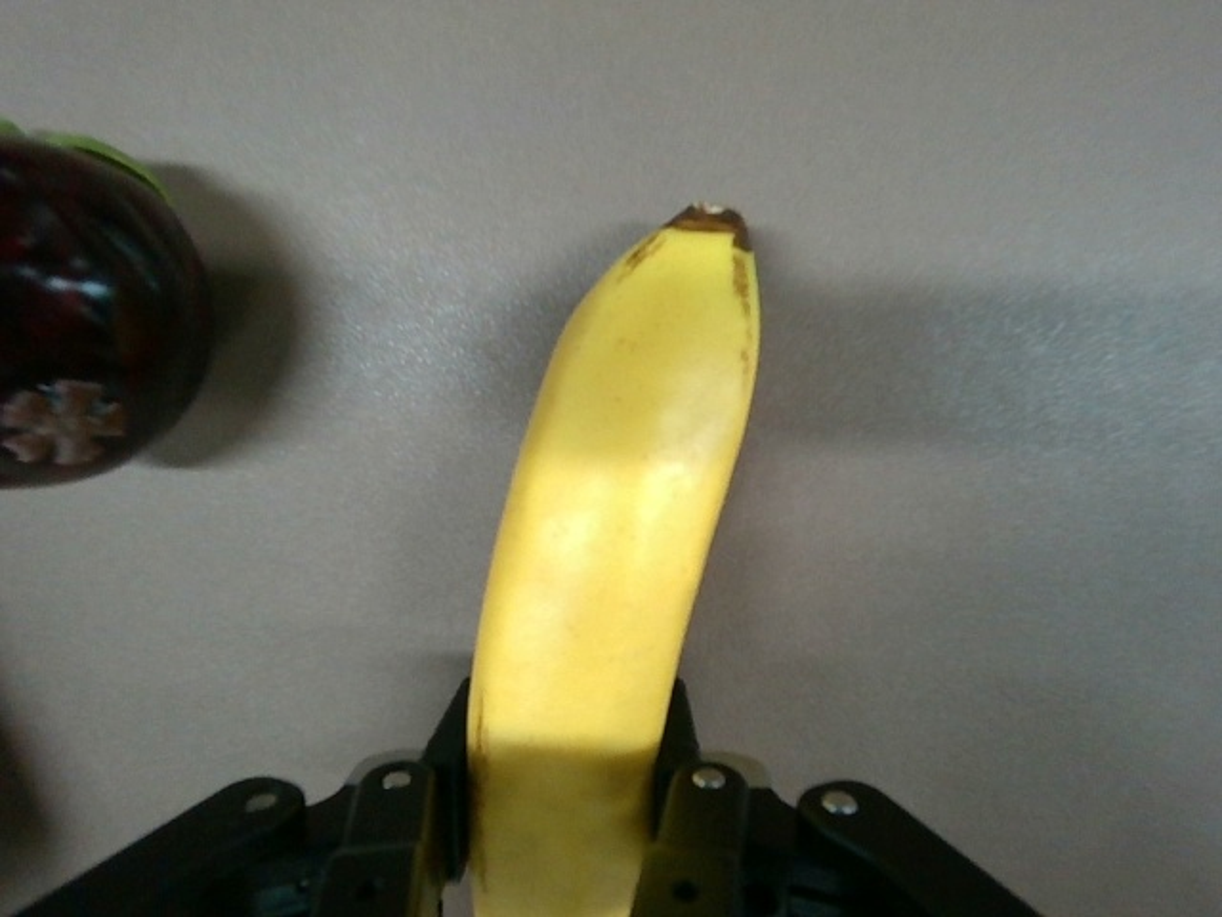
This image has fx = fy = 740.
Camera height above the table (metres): 0.154
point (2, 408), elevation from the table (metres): 0.049
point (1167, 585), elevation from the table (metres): 0.000
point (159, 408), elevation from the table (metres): 0.032
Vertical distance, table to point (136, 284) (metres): 0.038
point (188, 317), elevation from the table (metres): 0.029
